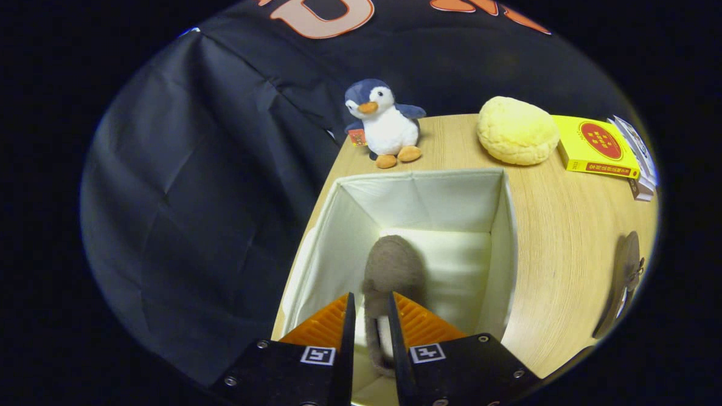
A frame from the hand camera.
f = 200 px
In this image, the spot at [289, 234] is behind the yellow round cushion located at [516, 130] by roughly fifty-five centimetres.
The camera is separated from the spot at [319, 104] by seventy centimetres.
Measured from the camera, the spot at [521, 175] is twenty-eight centimetres away.
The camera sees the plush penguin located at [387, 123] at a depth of thirty-eight centimetres.
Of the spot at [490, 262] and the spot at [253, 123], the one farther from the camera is the spot at [253, 123].
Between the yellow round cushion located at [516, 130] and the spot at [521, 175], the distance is ten centimetres.
